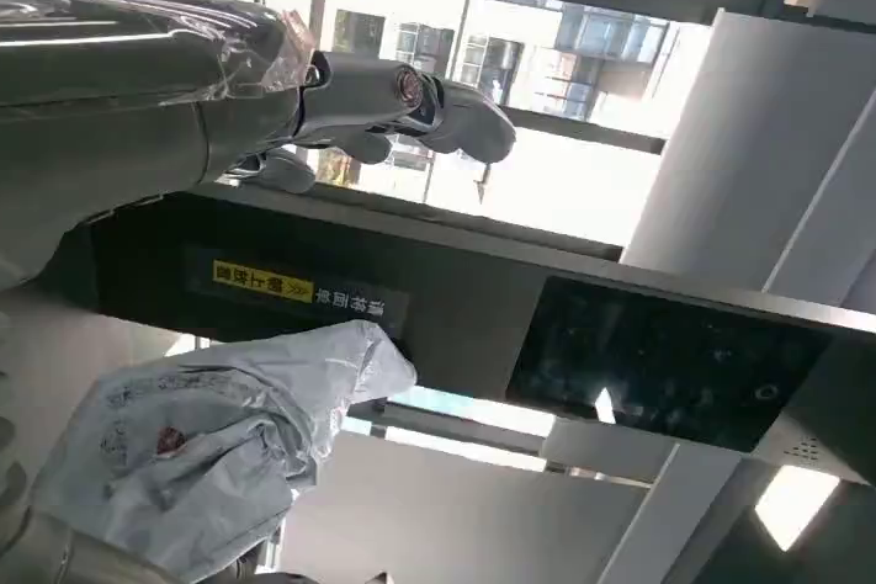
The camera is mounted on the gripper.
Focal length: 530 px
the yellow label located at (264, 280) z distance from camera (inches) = 19
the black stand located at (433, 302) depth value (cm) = 47
